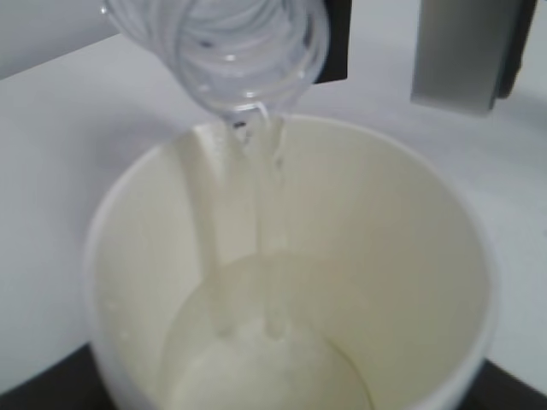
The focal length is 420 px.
nearer the camera, pixel <24, 45> or pixel <67, 294>: pixel <67, 294>
estimated depth of pixel <120, 126> (inches): 12.4
estimated depth of pixel <371, 74> (inches): 15.2
larger camera distance pixel <139, 67> or pixel <481, 143>: pixel <139, 67>
depth to pixel <387, 96> (inches): 14.2
